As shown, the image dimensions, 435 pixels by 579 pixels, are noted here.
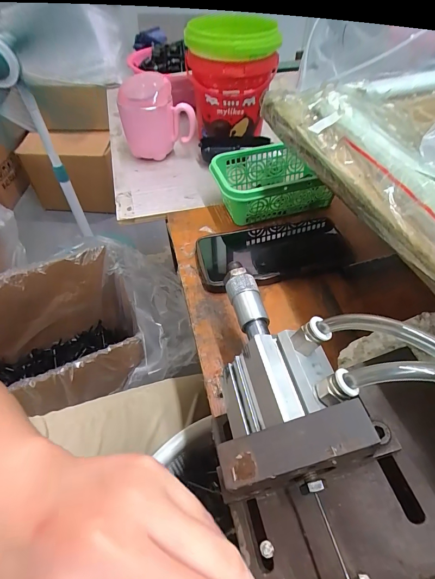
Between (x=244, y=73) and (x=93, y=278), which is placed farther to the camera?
(x=93, y=278)

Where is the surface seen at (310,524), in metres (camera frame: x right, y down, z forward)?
(0.053, 0.134, 0.178)

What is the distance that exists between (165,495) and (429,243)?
175mm

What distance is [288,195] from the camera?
1.205ft

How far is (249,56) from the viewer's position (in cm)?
41.3

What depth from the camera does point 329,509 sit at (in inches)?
7.00

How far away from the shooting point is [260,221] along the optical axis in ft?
1.298

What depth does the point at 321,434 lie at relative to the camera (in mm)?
138

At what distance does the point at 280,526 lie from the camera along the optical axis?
0.181 metres

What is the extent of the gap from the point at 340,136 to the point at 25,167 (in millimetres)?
1639

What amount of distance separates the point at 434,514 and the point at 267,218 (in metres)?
0.314

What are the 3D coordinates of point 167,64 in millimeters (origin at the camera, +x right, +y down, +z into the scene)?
(-85, -386, 536)

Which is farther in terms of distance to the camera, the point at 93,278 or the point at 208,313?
the point at 93,278

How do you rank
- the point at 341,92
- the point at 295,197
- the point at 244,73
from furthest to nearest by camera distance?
the point at 244,73, the point at 295,197, the point at 341,92

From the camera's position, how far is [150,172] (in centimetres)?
47.8

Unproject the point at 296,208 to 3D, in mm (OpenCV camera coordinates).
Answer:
(99, -102, 393)

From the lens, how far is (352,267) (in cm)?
32.9

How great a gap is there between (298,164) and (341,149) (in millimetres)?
208

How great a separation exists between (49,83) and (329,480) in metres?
1.430

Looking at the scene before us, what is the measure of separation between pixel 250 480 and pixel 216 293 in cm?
20.3

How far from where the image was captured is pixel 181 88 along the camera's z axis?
0.540 metres

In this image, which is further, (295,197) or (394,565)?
(295,197)

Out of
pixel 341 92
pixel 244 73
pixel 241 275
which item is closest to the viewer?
pixel 241 275
